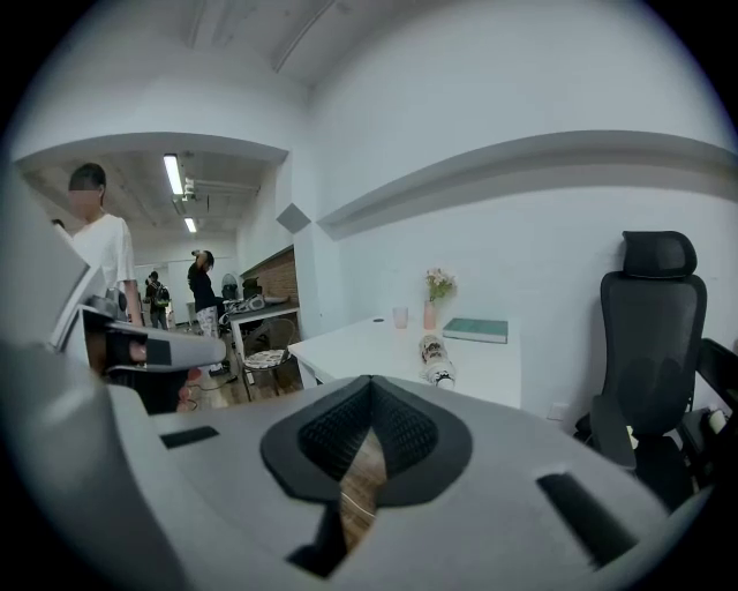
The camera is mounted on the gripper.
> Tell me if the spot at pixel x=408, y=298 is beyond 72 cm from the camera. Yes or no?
Yes.
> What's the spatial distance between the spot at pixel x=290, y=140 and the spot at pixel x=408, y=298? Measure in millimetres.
Around 1551 mm, point to point.
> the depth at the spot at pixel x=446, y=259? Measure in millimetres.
766 mm or so.
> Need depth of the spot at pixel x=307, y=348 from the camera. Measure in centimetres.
65.6 cm or so.
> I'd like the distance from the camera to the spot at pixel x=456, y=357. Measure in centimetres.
Its depth is about 48.4 cm.
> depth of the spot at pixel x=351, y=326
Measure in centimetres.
About 92.8 cm.
